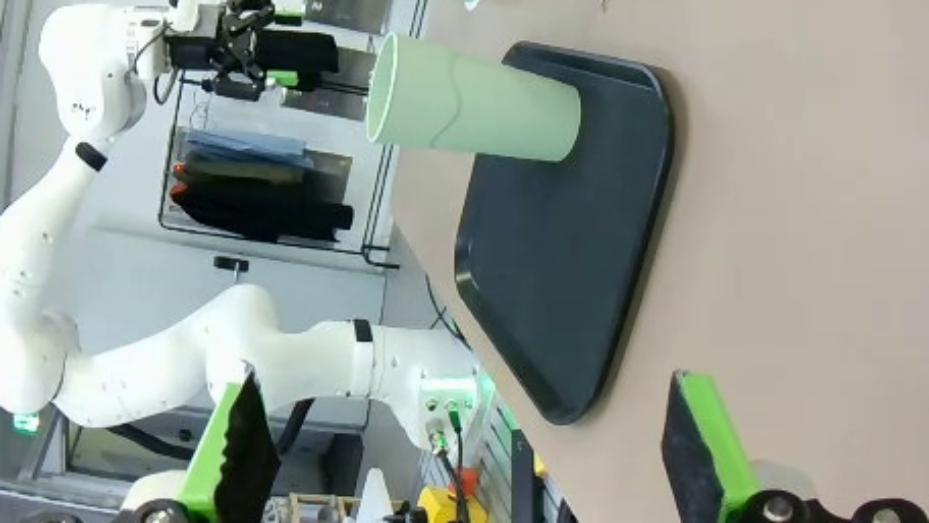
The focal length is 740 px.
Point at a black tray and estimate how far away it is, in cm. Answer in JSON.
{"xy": [555, 235], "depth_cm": 59.1}
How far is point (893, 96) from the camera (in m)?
0.287
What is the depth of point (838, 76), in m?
0.323
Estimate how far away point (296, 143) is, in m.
4.259
